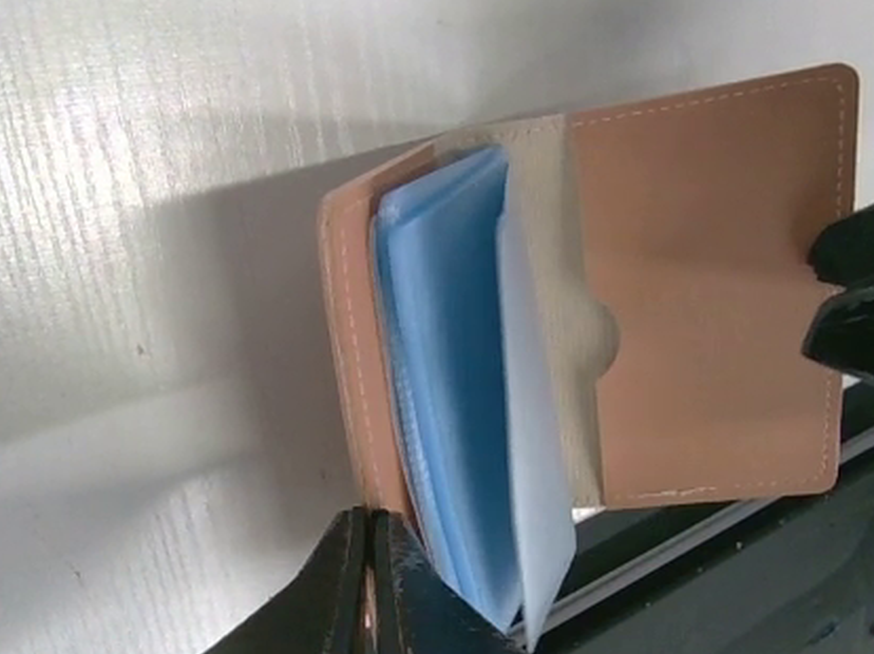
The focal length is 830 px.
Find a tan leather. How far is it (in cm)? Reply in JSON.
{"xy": [685, 203], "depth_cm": 18.5}
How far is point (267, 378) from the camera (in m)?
0.175
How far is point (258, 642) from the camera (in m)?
0.087
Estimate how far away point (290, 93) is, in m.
0.163
